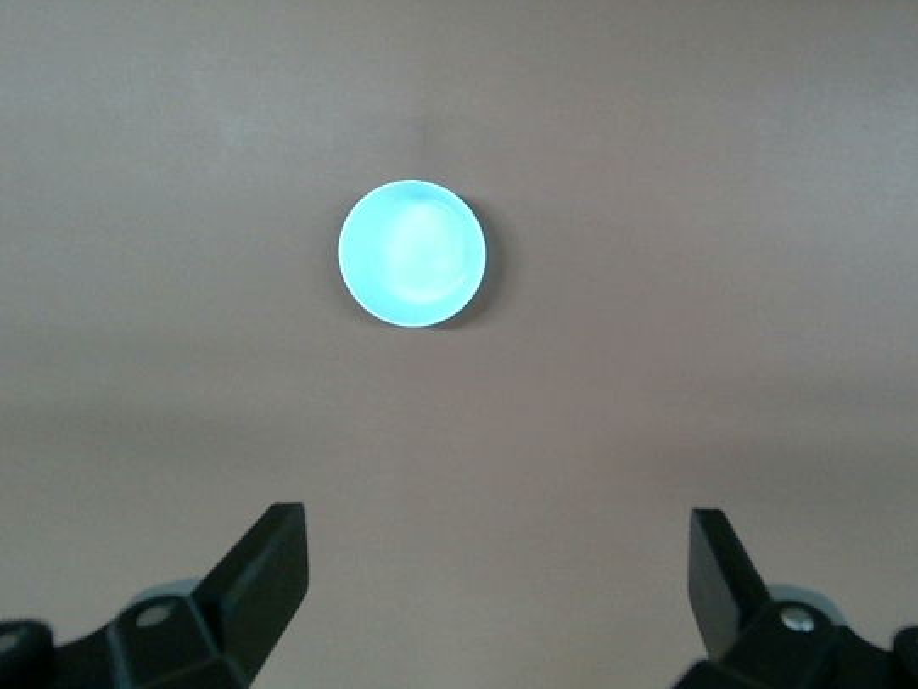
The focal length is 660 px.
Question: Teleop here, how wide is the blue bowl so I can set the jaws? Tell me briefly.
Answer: The width of the blue bowl is 120 millimeters.

